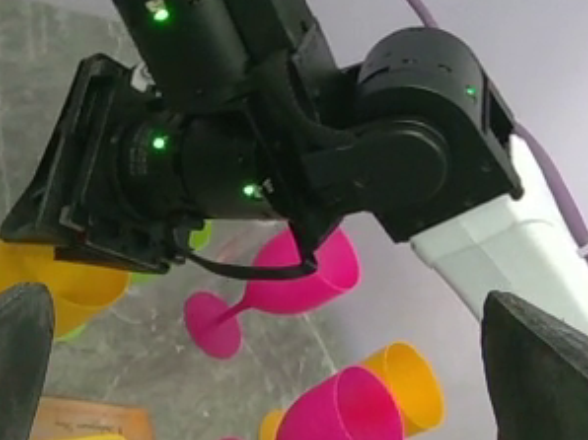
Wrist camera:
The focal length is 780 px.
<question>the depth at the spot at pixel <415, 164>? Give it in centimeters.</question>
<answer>29.2 cm</answer>
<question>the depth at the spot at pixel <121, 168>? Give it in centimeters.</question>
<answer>38.8 cm</answer>
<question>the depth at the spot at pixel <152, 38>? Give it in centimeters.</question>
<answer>30.8 cm</answer>
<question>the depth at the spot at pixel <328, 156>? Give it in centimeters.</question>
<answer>30.0 cm</answer>
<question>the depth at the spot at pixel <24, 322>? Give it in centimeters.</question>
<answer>14.2 cm</answer>
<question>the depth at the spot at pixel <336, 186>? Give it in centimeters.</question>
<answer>30.9 cm</answer>
